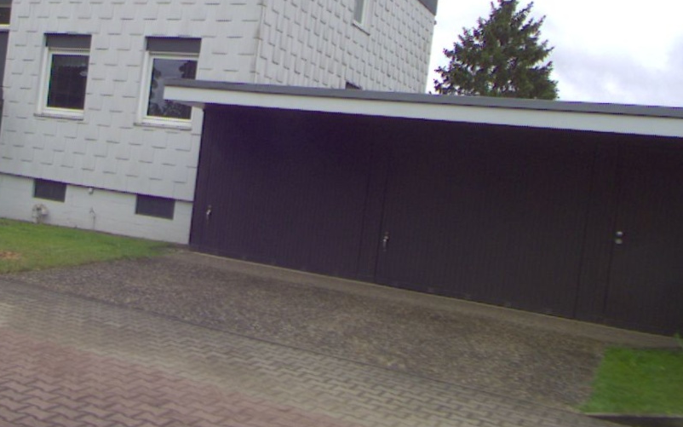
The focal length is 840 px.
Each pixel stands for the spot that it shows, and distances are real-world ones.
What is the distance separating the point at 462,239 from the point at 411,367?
4433mm

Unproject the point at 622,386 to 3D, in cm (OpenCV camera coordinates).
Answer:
(228, 139, 782)

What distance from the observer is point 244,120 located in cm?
1248

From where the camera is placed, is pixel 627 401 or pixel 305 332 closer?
pixel 627 401

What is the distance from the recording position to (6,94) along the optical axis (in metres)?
15.9

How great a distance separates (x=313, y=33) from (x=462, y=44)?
2362cm

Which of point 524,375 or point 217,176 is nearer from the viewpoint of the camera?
point 524,375

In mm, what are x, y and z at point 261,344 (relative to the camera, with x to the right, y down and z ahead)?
(-709, 1092, 7303)

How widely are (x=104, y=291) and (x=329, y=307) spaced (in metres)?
2.57

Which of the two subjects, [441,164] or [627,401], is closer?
[627,401]

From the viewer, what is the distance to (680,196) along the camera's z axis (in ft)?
35.3

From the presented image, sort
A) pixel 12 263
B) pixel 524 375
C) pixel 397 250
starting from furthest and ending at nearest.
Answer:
pixel 397 250 > pixel 12 263 > pixel 524 375

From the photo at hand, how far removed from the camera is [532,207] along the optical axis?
11.2 meters

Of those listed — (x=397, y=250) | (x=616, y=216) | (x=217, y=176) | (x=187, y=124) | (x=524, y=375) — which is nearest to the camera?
(x=524, y=375)

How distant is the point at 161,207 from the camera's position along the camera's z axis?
48.4 ft

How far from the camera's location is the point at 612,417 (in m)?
6.59

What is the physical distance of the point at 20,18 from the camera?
15.8 m

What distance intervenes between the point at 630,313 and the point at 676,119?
2408 mm

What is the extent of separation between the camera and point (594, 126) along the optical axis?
9.83 metres

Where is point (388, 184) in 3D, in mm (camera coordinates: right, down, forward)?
(583, -382, 11784)

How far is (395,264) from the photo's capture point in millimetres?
11724

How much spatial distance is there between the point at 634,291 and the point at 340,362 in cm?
507

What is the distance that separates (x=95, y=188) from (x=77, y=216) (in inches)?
27.7
